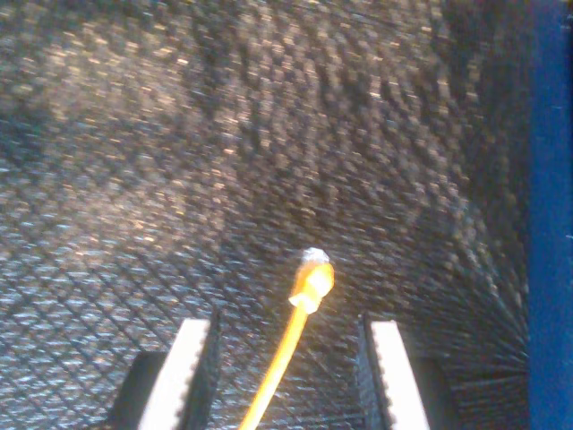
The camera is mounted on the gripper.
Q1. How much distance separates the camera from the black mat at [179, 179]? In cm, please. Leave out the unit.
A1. 25.8

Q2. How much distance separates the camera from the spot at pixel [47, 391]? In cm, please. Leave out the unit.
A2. 22.9

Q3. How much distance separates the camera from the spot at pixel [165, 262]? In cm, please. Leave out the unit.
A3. 25.3

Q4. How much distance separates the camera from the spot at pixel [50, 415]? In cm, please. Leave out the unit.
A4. 22.9

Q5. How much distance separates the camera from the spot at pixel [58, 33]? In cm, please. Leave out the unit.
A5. 23.8

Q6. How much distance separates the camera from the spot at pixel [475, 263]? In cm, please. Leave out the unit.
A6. 32.5

